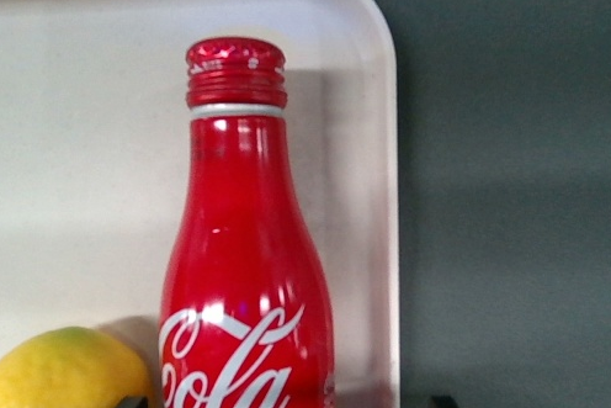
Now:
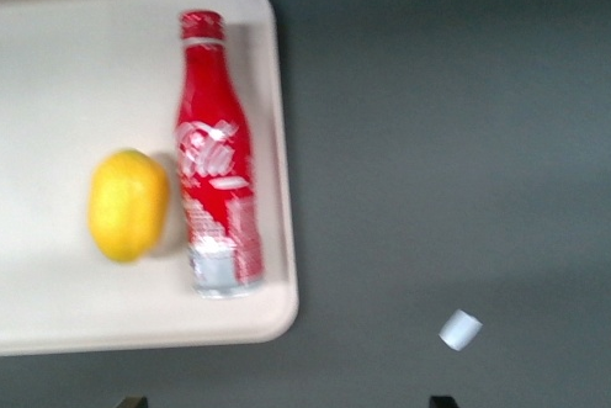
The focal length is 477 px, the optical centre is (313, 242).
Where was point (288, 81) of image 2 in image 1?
[416, 189]
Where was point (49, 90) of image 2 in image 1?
out of view
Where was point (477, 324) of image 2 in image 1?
out of view
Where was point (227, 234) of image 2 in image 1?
out of view
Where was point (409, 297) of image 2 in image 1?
out of view
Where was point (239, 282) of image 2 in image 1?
out of view
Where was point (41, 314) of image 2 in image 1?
out of view
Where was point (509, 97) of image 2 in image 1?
out of view
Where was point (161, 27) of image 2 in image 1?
[157, 70]
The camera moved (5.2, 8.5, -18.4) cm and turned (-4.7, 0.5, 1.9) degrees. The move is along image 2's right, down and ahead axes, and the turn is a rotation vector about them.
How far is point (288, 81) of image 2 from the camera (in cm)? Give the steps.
Match in image 1: (416, 189)
Lens distortion: small
Without the rotation = (416, 189) rotated by (4.7, -0.5, -1.9) degrees = (410, 146)
Shift in x = 410 − 288 = 122 px
Pixels from centre = 410 − 313 = 97 px
Depth = (focal length × move right − pixels from centre × move ahead) ÷ shift = (477 × 5.2 − 97 × (-18.4)) ÷ 122 = (2480.4 − (-1784.8)) ÷ 122 = 4265.2 ÷ 122 = 35.0 cm
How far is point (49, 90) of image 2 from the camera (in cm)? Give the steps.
Match in image 1: out of view, so can't triangulate
Estimated depth ≈ 35.2 cm
